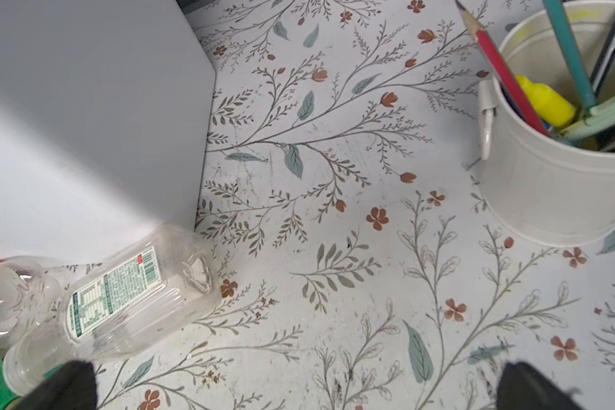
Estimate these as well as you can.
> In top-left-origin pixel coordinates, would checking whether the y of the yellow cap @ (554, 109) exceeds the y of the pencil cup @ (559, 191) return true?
no
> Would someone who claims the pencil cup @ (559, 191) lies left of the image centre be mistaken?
yes
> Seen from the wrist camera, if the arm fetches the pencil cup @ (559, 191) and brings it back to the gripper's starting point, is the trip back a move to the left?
yes
